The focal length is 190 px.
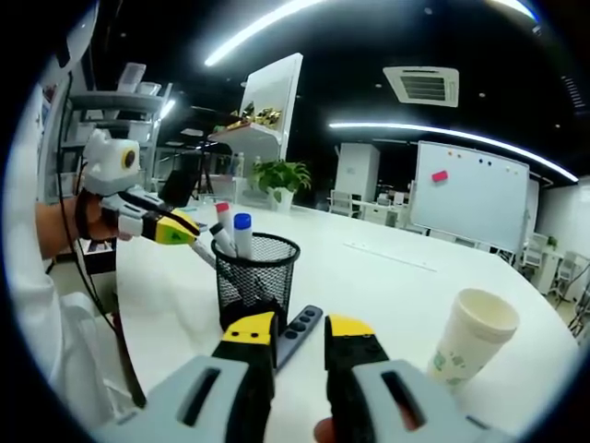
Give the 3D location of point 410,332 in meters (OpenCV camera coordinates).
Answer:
(0.142, 0.147, 0.198)

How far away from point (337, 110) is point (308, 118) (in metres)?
0.939

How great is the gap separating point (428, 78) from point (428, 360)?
8.782ft

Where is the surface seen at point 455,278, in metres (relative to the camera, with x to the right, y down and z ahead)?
(0.401, 0.148, 0.381)

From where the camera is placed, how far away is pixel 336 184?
6049 mm

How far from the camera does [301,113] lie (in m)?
3.981

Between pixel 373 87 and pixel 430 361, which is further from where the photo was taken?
pixel 373 87

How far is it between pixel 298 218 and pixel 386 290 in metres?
0.693

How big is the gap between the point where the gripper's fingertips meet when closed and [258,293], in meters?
0.060

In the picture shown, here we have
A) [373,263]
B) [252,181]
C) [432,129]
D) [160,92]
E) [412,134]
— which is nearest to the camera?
[373,263]

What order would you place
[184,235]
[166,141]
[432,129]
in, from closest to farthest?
1. [184,235]
2. [432,129]
3. [166,141]

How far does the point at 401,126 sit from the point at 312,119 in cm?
213.8

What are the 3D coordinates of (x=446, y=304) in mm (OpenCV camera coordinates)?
(263, 151, 262)

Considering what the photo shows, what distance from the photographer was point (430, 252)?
2.001 feet

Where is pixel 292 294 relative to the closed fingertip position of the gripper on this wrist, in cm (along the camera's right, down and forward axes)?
(-2.8, 5.5, 15.2)

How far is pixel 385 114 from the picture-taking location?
3.248 m

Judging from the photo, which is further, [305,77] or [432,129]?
[432,129]

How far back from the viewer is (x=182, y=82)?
2.438 meters

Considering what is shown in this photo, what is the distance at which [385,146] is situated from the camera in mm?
5486

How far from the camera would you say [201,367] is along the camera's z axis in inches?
1.80

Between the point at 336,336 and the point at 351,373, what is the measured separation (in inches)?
1.02

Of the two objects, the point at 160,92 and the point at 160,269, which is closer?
the point at 160,269

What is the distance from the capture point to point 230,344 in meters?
0.065

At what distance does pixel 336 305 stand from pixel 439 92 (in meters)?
2.885

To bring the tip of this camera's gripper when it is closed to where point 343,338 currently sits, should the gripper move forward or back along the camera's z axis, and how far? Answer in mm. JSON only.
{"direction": "back", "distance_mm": 51}

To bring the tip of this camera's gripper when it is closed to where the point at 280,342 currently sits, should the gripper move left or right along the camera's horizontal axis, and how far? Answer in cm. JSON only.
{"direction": "left", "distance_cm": 3.4}

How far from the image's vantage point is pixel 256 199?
1.182 metres
